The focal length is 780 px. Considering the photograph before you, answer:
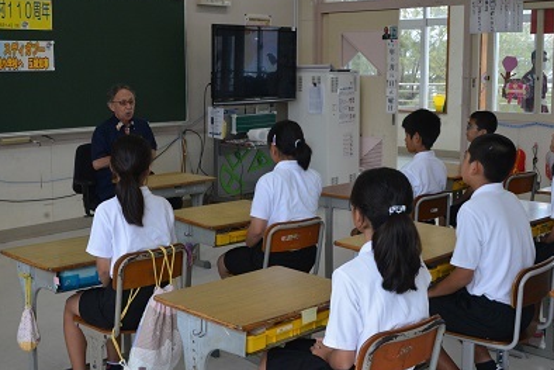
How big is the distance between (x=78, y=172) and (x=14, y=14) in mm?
1646

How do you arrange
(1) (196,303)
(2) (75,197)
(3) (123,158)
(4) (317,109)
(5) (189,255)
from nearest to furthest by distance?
(1) (196,303)
(3) (123,158)
(5) (189,255)
(2) (75,197)
(4) (317,109)

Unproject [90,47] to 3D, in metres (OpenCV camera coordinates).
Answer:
(-1.57, -1.16, 6.56)

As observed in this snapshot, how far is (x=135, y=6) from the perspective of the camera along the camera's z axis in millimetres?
6912

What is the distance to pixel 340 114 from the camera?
819 cm

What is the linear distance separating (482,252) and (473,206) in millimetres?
181

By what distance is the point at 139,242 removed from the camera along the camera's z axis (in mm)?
2983

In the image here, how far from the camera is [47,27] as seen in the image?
624 centimetres

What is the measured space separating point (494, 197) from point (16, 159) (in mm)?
4459

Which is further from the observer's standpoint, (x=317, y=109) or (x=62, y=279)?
(x=317, y=109)

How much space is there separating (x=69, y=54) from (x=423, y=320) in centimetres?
490

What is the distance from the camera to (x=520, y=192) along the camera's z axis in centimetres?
518

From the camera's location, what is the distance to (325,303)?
2.50 meters

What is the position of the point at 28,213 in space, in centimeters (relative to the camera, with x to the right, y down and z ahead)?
(-206, 23, 646)

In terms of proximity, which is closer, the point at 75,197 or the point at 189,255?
the point at 189,255

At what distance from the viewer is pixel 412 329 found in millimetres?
2168

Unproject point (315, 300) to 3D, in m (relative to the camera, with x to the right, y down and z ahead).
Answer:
(0.12, 0.37, 2.51)

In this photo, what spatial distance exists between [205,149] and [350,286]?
5795mm

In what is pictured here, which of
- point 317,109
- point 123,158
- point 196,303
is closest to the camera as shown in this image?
point 196,303

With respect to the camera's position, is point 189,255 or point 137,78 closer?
point 189,255

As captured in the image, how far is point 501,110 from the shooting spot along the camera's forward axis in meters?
7.49

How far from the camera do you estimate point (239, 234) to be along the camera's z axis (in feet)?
12.5

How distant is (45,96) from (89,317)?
3652 millimetres
